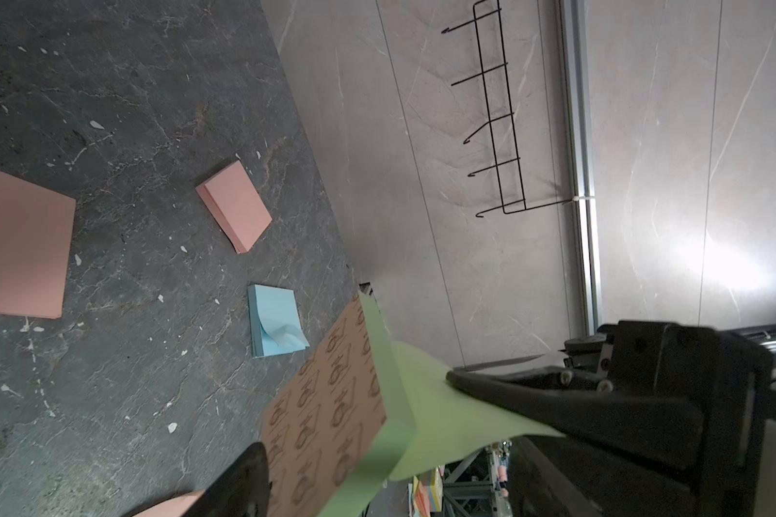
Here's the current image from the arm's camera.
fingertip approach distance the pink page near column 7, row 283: 3.9 inches
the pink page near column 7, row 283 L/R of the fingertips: left
